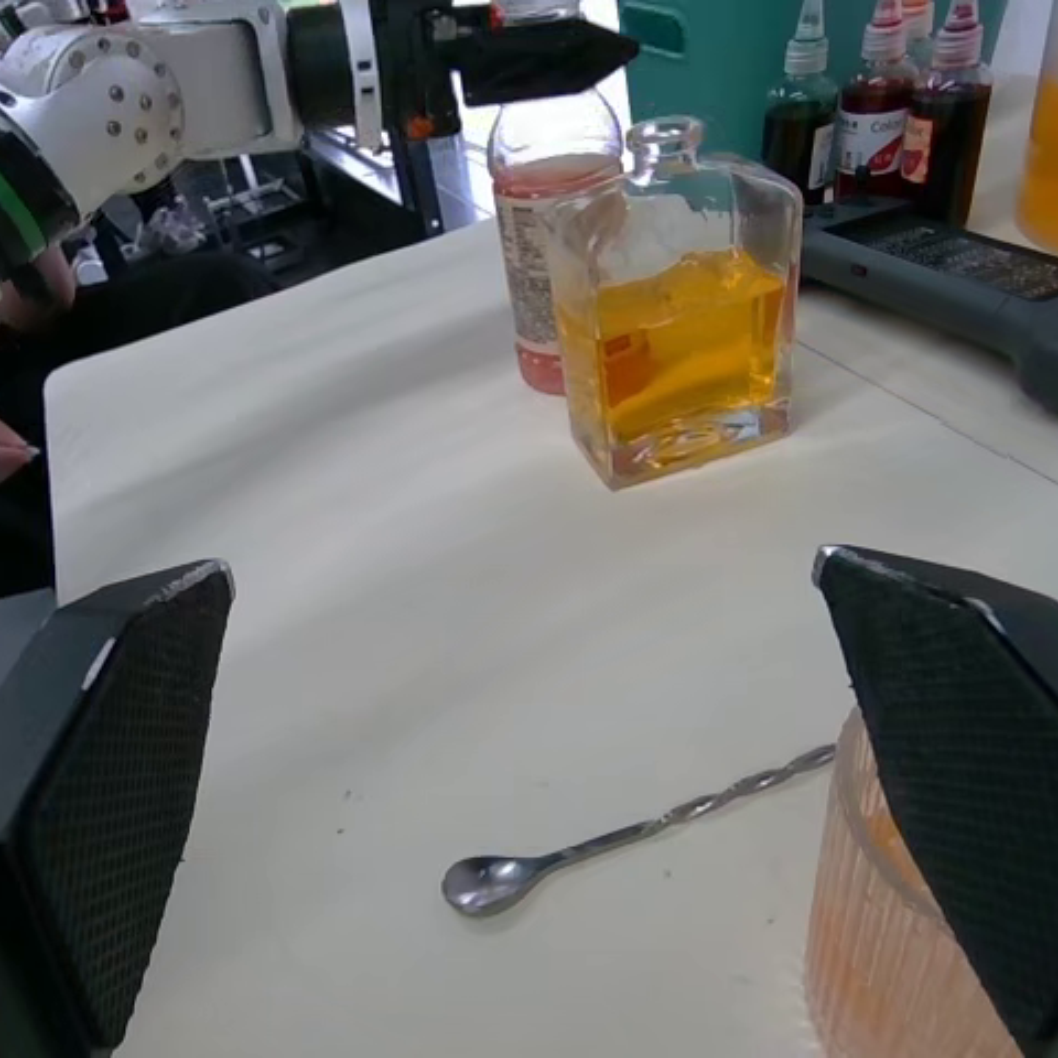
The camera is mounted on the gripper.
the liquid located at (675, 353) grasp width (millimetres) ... 95
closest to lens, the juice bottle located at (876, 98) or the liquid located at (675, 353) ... liquid
